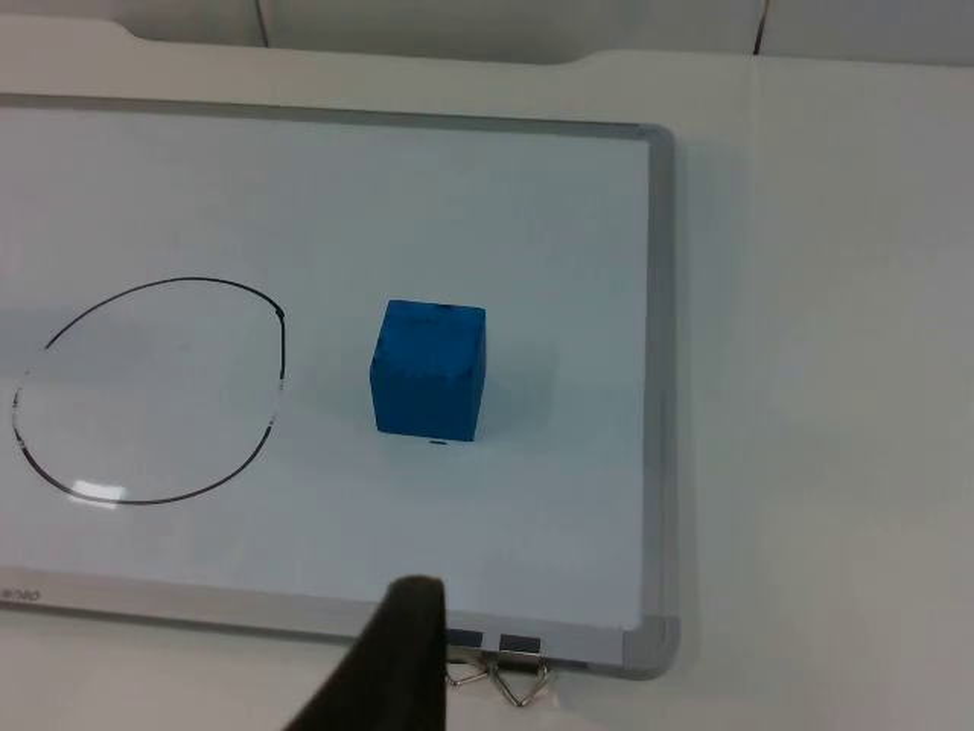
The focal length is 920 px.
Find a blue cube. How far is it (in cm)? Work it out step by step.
Location: (428, 369)
Edges: (421, 436), (434, 304)
Apparent size = √((434 − 421)² + (436 − 304)²) = 133 px
True size ≈ 6.8 cm
Depth = focal length × true size ÷ apparent size = 920 × 6.8 ÷ 133 = 47.0 cm
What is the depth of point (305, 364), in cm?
51.8
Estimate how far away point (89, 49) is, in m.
0.75
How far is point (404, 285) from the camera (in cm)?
55.7
